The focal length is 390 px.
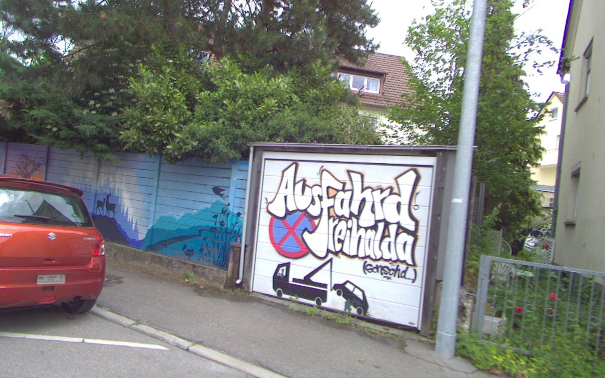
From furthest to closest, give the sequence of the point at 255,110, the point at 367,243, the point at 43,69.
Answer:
the point at 43,69
the point at 255,110
the point at 367,243

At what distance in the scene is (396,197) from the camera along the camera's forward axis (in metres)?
5.63

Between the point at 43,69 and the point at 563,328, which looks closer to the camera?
the point at 563,328

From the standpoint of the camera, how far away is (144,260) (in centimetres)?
720

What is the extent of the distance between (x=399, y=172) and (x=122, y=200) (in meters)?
5.52

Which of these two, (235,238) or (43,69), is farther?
(43,69)

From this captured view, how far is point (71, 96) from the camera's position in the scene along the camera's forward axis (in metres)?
6.94

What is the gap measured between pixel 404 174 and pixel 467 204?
1017 mm

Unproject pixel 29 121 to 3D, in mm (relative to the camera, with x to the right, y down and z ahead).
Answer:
(-5180, -1238, 7173)

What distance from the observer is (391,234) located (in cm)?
548

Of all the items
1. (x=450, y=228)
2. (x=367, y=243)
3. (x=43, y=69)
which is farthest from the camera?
(x=43, y=69)

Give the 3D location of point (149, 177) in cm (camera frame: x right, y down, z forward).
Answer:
(-297, -22, 746)

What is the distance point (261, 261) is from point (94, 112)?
4477mm

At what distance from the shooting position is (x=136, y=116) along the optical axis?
21.7ft

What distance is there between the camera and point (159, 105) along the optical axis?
6.51 metres

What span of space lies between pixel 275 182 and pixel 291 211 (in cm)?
53

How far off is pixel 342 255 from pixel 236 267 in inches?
69.9

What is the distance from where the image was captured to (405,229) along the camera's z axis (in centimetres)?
550

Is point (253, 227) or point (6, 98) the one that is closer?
point (253, 227)

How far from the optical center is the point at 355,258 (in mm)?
5656

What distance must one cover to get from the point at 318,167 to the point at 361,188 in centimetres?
73

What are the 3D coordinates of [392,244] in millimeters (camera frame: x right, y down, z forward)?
(1247, 741, 5525)

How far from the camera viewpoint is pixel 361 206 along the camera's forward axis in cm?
572
